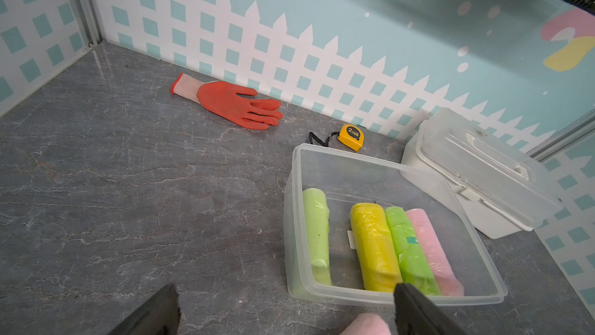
If arms enter from the left and right edges of the photo and the nearer arm always does the grasp, should the left arm take the green roll seen at (417, 273)?
No.
Printed on a clear overhead transparency and flipped over, which side of the glove would the green roll seen at (417, 273) show up on, right or left?
Left.
Would pushing the glove toward the gripper mean moving it rightward in the camera's view?
Yes.
